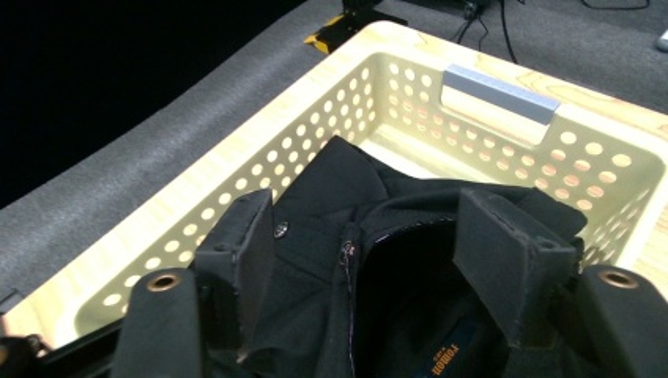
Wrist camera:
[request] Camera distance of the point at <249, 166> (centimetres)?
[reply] 23.5 cm
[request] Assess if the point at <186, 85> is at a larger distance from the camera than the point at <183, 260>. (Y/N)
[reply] Y
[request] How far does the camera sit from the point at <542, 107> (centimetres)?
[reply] 21.3 cm
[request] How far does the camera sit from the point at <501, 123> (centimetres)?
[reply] 26.2 cm
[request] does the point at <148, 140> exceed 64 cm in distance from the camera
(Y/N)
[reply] Y
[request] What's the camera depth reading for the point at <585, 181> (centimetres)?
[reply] 22.4 cm
